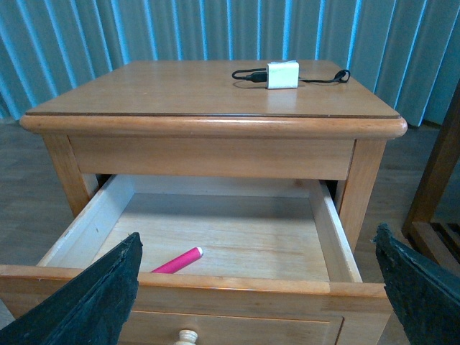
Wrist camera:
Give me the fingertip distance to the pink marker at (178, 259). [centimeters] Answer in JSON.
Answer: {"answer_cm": 32.6}
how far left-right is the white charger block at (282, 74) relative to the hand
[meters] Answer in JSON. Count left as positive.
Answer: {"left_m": -0.072}
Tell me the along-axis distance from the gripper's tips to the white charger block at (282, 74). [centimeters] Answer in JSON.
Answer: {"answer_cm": 38.8}
